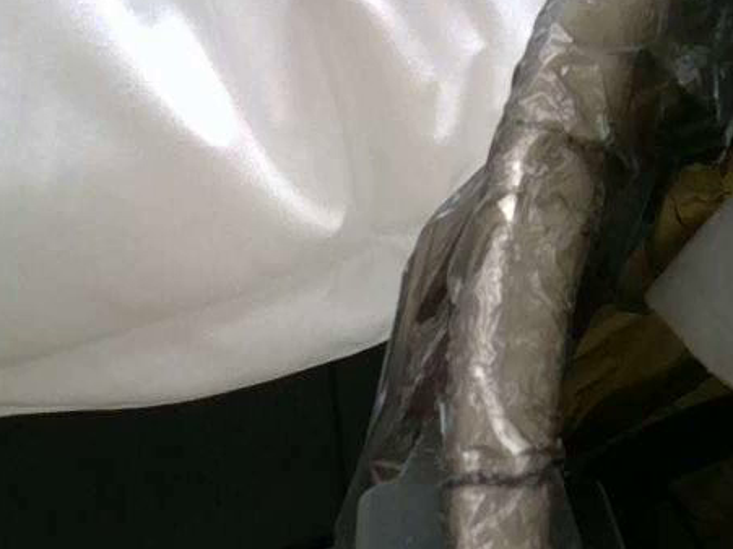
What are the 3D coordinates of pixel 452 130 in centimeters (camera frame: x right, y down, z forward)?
(3.1, -3.7, 28.0)

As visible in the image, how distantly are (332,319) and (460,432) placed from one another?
185mm

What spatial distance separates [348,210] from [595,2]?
15.2 cm

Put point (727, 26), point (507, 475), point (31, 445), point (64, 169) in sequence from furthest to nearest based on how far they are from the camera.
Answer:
1. point (31, 445)
2. point (64, 169)
3. point (727, 26)
4. point (507, 475)

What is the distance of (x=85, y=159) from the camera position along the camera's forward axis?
233 millimetres

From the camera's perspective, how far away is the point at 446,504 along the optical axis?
0.350 feet

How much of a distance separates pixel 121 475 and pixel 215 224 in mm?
138

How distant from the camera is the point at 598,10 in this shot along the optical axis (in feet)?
0.410

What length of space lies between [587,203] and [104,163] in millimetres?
161

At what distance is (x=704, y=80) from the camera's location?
0.137m

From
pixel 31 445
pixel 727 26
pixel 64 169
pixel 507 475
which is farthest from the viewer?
pixel 31 445

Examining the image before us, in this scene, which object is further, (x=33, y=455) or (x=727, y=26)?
(x=33, y=455)

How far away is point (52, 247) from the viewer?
0.237 m

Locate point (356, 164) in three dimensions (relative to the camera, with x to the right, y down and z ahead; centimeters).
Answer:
(-0.3, -2.7, 27.3)

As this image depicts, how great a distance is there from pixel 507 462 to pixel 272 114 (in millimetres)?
175

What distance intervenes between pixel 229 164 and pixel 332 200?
0.118 feet

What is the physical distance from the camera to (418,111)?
275mm

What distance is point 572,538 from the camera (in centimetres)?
10.3

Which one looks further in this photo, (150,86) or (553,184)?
(150,86)

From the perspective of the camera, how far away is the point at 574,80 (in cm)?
12.1

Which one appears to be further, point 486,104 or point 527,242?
point 486,104

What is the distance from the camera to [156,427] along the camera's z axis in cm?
34.1

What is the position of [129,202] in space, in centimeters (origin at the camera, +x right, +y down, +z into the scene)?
(-7.0, -1.6, 24.2)
